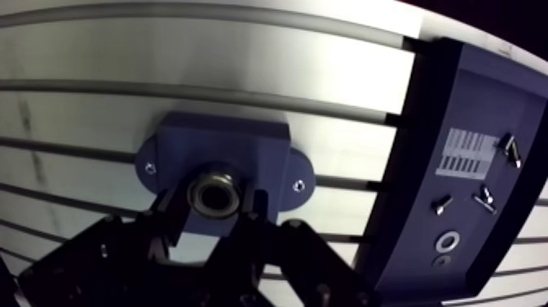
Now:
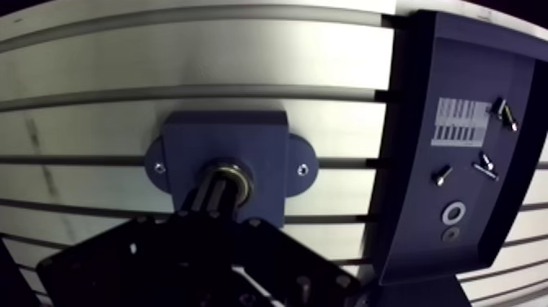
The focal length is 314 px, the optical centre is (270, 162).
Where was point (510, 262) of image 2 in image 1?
[494, 292]
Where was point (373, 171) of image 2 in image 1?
[374, 193]
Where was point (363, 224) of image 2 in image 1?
[356, 245]
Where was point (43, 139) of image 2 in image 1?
[35, 124]
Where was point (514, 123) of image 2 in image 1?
[518, 160]
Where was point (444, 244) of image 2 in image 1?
[433, 271]
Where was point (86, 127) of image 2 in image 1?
[82, 118]
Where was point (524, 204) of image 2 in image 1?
[519, 237]
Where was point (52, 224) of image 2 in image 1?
[37, 211]
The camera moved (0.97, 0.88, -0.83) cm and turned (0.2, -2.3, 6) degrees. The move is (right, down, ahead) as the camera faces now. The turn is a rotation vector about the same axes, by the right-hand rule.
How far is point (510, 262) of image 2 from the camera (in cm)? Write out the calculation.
Match in image 1: (494, 292)
Lens distortion: too large to triangulate
Estimated depth ≈ 28.3 cm
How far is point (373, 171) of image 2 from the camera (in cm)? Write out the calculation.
Match in image 1: (374, 193)
Lens distortion: small
Without the rotation = (374, 193) rotated by (-0.2, 2.3, -6) degrees = (391, 183)
Shift in x = 391 - 373 = 18 px
Pixels from centre = 391 - 270 = 121 px
Depth = (focal length × move right - pixels from centre × move ahead) / shift = (314 × 0.97 - 121 × (-0.83)) / 18 = (304.58 - (-100.43)) / 18 = 405.01 / 18 = 22.5 cm
